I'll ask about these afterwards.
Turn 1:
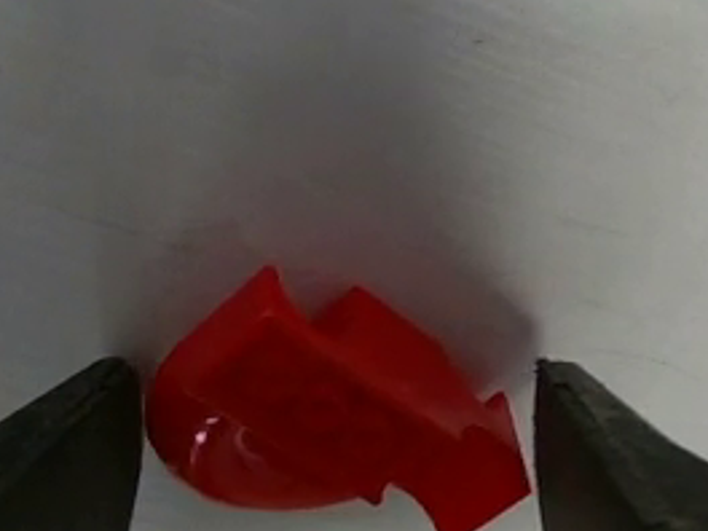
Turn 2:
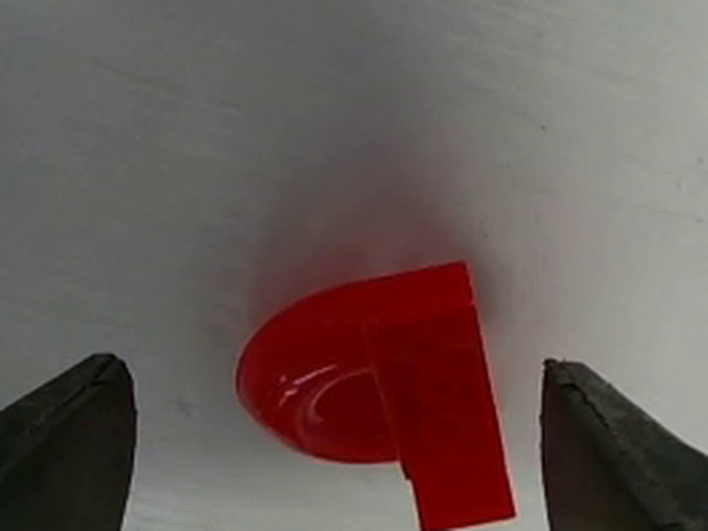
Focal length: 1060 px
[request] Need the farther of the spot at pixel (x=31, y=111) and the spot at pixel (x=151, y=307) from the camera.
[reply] The spot at pixel (x=151, y=307)
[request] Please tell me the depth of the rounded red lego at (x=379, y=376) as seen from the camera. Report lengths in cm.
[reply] 15 centimetres
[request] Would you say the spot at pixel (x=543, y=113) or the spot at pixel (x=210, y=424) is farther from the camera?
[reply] The spot at pixel (x=210, y=424)
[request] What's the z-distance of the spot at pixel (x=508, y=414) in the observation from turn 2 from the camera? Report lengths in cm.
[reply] 19 centimetres
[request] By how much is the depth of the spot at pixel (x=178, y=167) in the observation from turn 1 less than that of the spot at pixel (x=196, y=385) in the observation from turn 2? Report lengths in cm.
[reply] 4 centimetres
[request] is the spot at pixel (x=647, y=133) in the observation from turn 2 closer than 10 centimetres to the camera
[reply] Nope
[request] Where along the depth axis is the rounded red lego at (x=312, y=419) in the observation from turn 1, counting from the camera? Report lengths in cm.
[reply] 13 centimetres
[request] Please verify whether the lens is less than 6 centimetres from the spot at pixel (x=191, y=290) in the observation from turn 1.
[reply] Nope
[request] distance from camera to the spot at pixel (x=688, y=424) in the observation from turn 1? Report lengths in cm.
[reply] 17 centimetres
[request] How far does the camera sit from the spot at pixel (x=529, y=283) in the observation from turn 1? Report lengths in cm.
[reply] 15 centimetres
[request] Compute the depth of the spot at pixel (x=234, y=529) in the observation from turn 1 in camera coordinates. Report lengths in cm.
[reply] 17 centimetres
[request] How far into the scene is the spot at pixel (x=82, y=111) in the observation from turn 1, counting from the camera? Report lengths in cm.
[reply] 13 centimetres
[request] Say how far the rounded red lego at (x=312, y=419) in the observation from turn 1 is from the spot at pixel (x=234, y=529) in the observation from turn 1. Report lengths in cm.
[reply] 5 centimetres
